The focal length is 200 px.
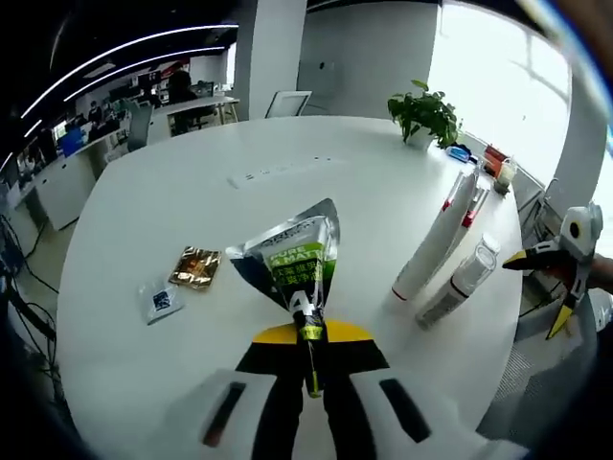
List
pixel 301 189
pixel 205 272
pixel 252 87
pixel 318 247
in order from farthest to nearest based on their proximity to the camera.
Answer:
pixel 252 87
pixel 301 189
pixel 205 272
pixel 318 247

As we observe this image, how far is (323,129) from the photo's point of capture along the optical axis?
0.81 m

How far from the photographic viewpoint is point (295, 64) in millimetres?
2148

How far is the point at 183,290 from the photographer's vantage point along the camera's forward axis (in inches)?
8.15

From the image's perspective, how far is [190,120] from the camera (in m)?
2.48

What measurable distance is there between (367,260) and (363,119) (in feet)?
4.22

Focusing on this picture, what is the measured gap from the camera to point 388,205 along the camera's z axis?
0.39 metres

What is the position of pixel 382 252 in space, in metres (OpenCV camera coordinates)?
(0.110, 0.036, 0.293)

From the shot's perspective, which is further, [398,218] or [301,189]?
[301,189]

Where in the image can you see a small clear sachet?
[158, 300]

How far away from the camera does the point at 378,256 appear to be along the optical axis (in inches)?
11.27

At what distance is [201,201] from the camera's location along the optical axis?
0.34m

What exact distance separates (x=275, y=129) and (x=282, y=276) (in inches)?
30.22

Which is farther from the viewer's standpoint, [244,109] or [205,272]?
[244,109]

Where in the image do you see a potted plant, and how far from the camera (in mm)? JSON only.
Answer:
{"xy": [421, 107], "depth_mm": 687}

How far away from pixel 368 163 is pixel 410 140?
466 mm

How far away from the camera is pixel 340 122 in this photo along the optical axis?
3.293 feet

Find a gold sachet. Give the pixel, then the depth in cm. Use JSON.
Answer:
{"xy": [194, 268], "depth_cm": 23.2}

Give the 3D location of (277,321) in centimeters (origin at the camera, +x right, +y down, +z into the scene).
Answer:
(-3.6, 10.0, 20.0)

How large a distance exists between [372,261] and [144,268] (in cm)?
33.6
